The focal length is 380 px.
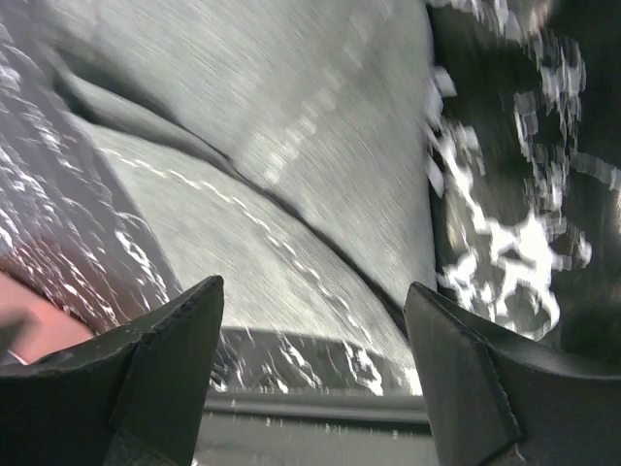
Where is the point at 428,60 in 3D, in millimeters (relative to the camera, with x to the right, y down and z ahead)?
(48, -74, 158)

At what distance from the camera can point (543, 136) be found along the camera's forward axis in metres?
0.151

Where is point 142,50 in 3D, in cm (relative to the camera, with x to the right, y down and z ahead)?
(-10.7, -11.6, 23.4)

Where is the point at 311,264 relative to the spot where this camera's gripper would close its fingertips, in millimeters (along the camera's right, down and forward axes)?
(0, -3, 74)

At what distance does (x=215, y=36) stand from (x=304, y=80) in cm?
5.7

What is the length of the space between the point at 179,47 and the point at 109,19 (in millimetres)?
60

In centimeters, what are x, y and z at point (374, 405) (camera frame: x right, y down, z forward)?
(4.7, 13.3, 29.8)

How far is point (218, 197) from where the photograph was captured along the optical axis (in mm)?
256

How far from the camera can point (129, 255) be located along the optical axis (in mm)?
376

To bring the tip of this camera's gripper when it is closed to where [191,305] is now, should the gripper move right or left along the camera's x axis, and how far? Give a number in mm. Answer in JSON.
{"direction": "left", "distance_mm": 35}

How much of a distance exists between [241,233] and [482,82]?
171 millimetres

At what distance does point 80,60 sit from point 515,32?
280mm

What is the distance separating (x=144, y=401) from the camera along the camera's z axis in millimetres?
82

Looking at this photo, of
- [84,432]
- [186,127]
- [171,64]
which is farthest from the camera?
[186,127]

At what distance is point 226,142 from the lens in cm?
23.8

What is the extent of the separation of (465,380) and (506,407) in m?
0.019

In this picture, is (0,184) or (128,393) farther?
(0,184)

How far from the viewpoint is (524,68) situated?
14.3 centimetres

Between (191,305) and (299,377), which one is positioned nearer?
(191,305)

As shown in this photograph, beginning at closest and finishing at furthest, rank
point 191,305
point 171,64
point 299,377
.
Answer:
point 191,305 < point 171,64 < point 299,377

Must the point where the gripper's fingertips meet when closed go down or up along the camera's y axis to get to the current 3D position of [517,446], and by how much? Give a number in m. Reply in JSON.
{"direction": "down", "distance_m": 0.018}

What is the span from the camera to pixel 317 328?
23.8 cm

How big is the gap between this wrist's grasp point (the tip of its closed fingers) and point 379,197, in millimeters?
60

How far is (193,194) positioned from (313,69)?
4.87 inches

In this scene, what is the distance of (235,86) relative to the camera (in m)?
0.213

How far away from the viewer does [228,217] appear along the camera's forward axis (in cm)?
26.1

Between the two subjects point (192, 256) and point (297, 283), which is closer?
point (297, 283)
